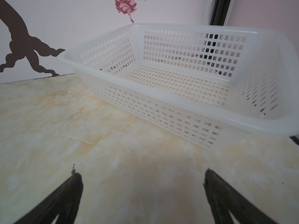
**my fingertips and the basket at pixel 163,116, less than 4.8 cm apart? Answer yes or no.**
No

